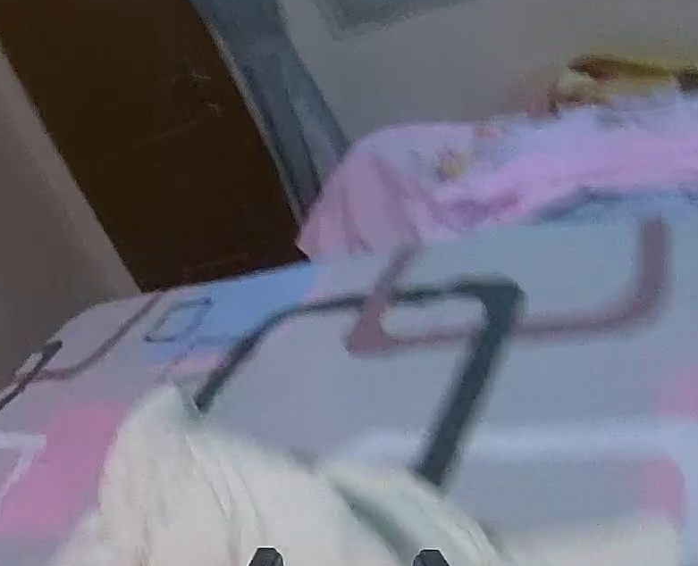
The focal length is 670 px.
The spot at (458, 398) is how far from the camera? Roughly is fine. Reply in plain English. The spot at (458, 398) sits 37 centimetres from the camera.
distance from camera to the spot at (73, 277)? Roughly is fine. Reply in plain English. The depth of the spot at (73, 277) is 250 centimetres.
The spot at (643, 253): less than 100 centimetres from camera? Yep
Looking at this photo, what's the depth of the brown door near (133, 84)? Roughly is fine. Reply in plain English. The brown door near (133, 84) appears at a camera distance of 212 centimetres.
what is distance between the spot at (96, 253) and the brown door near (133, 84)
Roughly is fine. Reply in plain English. The real-world distance between the spot at (96, 253) and the brown door near (133, 84) is approximately 77 centimetres.
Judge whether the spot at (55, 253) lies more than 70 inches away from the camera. Yep
